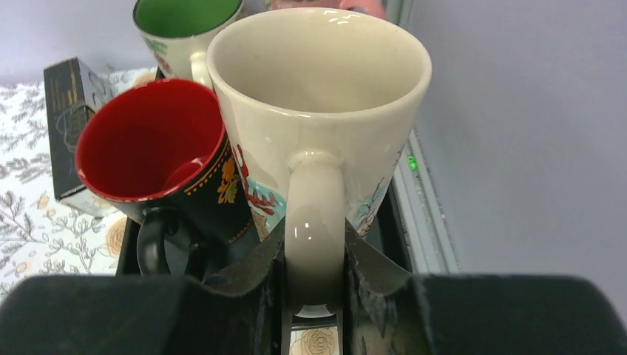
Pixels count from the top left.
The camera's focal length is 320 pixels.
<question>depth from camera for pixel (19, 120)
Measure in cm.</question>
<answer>38.4 cm.</answer>
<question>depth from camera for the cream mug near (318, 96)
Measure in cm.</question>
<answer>18.2 cm.</answer>
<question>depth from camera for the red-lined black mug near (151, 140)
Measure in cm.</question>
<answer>26.5 cm.</answer>
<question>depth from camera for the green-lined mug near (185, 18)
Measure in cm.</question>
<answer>33.6 cm.</answer>
